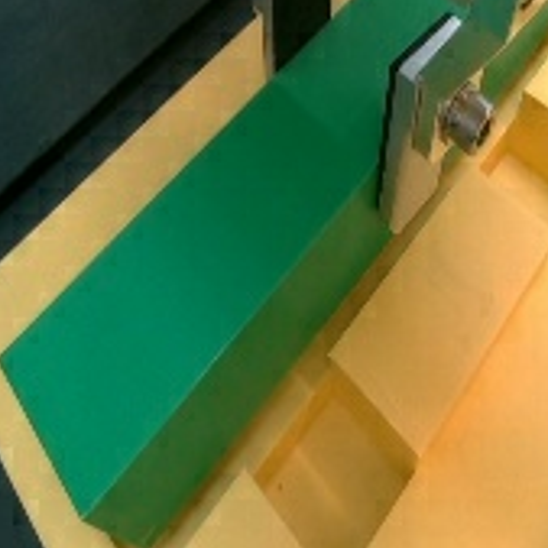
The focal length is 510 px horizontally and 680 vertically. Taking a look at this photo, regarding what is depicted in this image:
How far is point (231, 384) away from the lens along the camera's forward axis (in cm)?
12.0

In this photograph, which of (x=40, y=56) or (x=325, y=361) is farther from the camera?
(x=40, y=56)

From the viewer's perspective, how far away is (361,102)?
130 mm

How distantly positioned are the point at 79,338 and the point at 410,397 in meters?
0.085

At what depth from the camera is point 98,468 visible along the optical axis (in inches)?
4.03

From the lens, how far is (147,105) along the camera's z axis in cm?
27.2

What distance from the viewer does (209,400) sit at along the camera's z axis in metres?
0.115

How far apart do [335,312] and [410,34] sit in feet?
0.220

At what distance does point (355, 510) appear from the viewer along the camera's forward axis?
15.3 cm

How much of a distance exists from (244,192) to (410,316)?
5.9 cm

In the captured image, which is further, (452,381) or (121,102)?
(121,102)

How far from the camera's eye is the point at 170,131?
188mm

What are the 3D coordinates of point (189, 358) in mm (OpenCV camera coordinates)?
(-17, 13, 109)

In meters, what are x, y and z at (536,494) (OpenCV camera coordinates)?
(0.071, 0.045, 0.132)

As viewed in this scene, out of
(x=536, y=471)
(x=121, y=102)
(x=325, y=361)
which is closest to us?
(x=536, y=471)

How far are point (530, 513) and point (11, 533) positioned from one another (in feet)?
0.585

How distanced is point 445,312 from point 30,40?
220 millimetres

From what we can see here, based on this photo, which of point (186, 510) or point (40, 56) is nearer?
point (186, 510)

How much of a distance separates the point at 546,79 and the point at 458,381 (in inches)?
3.76

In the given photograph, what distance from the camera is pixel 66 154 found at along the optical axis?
0.879 ft

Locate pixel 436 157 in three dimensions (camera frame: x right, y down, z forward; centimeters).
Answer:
(3.6, -1.9, 10.9)

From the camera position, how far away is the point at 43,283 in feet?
0.560

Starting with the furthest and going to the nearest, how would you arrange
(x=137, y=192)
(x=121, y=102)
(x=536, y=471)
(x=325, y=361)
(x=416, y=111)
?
(x=121, y=102), (x=137, y=192), (x=325, y=361), (x=536, y=471), (x=416, y=111)
